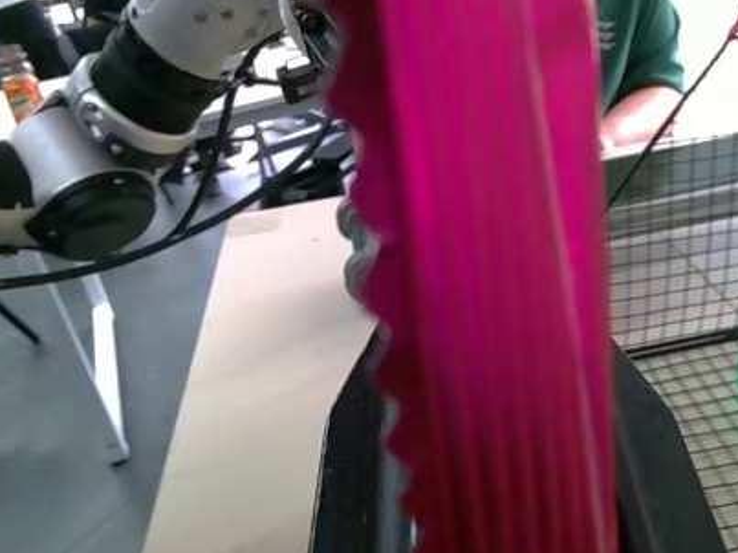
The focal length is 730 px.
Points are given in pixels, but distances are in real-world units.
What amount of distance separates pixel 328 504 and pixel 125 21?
328mm

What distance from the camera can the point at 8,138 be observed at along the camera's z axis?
0.368 metres

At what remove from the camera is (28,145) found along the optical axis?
1.187 ft

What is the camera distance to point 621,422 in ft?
0.225

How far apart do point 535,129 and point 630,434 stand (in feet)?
0.108

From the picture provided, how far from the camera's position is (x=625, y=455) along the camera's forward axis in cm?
6.6

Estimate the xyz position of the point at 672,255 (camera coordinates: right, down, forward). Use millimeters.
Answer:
(231, -16, 537)

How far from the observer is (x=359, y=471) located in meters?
0.067

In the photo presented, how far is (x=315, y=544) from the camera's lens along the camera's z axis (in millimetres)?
63

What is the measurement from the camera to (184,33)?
1.066ft

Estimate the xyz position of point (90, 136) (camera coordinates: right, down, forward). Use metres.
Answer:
(-0.138, -0.070, 0.364)

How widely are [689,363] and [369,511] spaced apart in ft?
1.348

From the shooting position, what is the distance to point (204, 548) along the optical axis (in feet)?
1.265

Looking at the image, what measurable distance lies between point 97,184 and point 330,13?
33.5 cm

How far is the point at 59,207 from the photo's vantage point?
359 mm

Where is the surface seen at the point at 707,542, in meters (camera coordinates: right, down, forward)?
(0.029, 0.023, 0.062)
